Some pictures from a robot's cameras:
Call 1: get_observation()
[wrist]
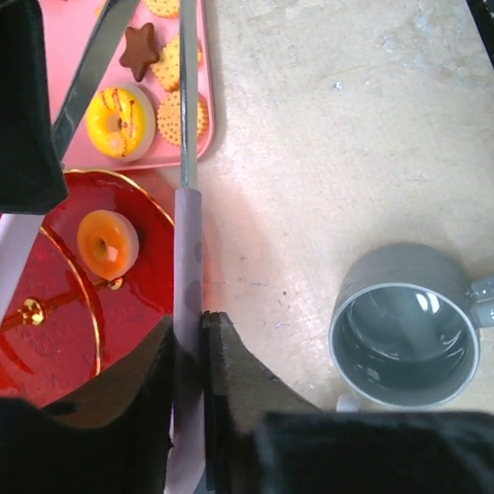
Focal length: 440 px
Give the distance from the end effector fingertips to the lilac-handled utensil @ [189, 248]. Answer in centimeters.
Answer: 3.0 cm in a straight line.
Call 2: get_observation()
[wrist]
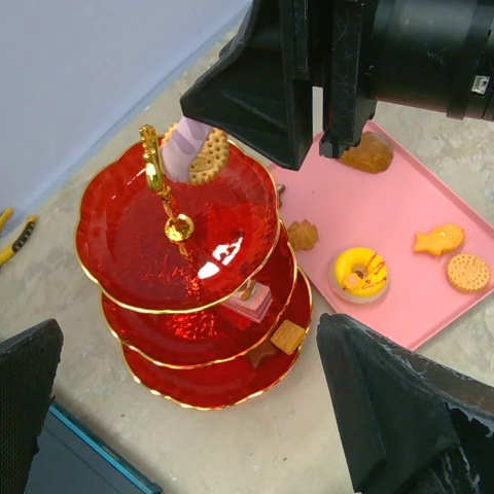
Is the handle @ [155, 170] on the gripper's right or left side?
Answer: Easy: left.
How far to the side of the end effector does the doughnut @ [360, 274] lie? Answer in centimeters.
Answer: Looks like 17.6 cm right.
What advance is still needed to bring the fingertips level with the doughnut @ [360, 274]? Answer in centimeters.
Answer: Around 25.5 cm forward.
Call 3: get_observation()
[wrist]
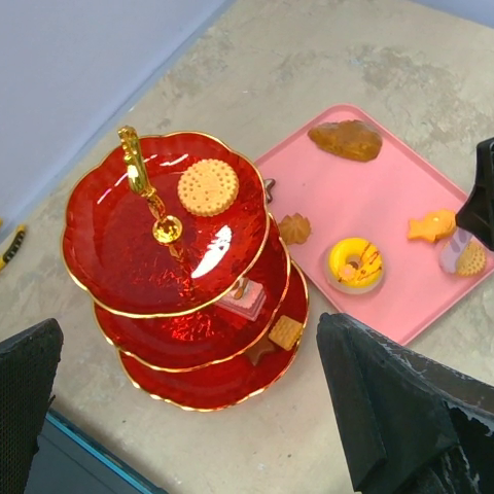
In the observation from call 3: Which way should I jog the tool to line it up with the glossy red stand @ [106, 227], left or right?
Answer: left
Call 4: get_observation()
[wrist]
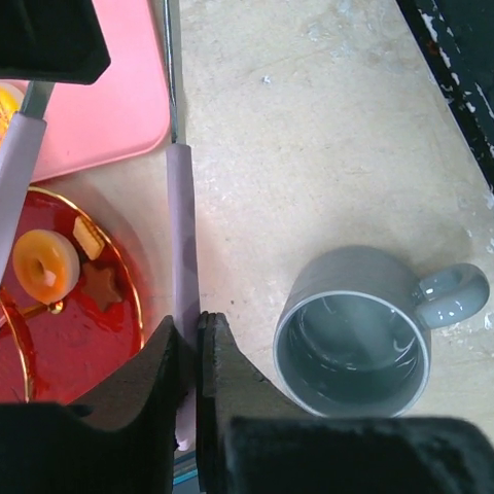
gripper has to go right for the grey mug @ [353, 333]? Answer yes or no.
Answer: yes
